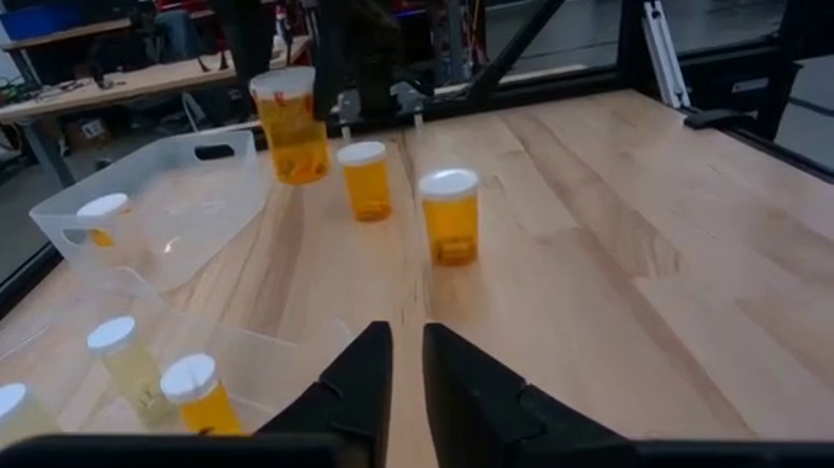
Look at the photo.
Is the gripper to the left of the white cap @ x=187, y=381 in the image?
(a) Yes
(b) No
(b) No
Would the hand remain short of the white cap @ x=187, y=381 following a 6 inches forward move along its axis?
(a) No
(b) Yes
(a) No
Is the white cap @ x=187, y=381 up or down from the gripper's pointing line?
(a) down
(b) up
(a) down
